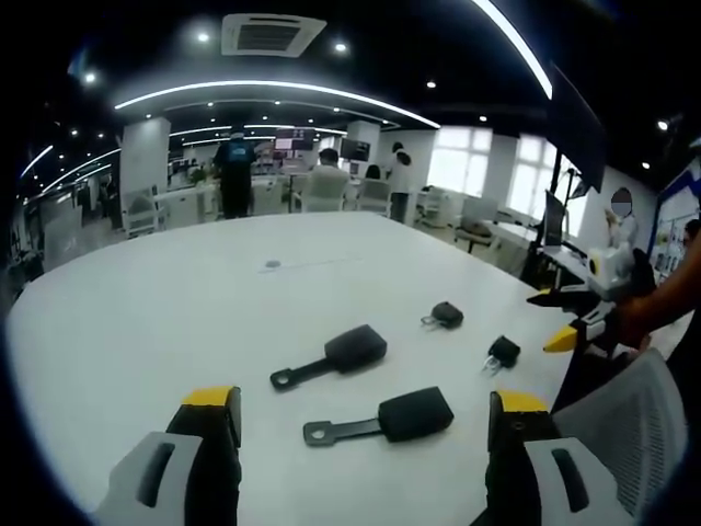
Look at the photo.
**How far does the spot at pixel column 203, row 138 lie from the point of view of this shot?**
About 384.4 centimetres.

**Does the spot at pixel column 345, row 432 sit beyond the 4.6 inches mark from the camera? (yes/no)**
Yes

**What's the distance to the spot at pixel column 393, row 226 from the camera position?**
Roughly 109.2 centimetres.

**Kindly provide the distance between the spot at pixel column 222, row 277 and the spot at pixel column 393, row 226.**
That's roughly 83.3 centimetres.

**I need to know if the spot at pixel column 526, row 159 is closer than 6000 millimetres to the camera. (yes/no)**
Yes

